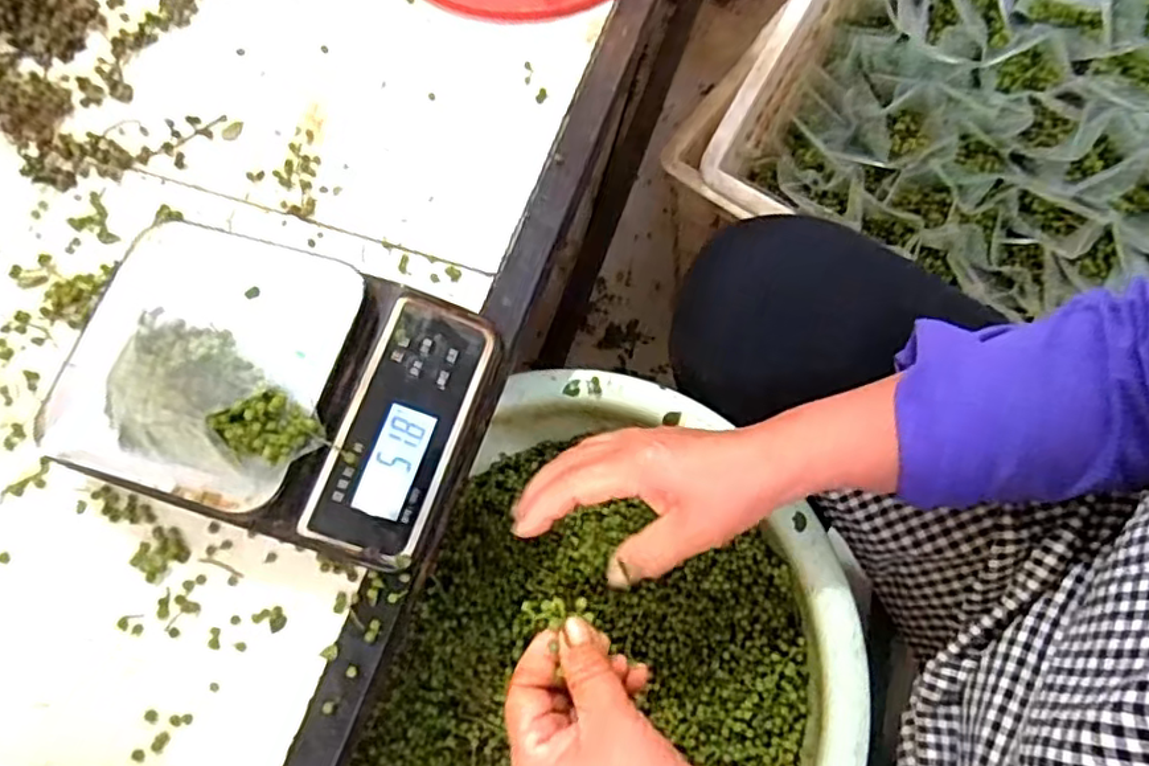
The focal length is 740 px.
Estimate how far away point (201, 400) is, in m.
0.352
